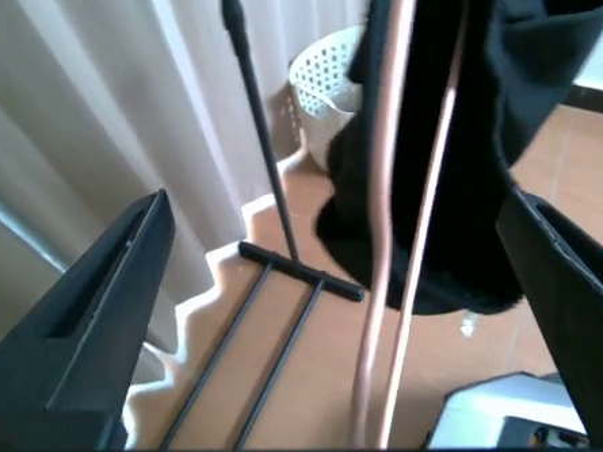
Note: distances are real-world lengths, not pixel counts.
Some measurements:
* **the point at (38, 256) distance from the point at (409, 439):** 83.3 centimetres
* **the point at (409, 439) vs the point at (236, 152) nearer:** the point at (409, 439)
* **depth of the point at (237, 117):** 104.6 centimetres
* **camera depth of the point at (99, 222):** 82.2 centimetres
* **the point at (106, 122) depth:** 72.9 centimetres
